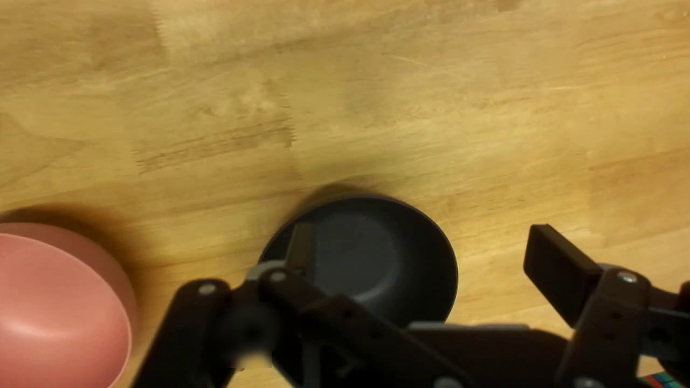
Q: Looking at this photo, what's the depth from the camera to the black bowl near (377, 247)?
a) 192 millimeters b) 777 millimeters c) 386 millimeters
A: c
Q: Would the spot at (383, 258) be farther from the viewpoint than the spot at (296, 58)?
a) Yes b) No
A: a
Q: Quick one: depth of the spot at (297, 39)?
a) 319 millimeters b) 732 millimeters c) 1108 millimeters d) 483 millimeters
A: a
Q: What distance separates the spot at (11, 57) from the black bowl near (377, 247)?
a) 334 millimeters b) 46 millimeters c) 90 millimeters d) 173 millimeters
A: a
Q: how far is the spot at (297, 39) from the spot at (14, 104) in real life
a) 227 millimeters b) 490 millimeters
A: a
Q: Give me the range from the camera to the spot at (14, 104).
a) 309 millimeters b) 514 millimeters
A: a
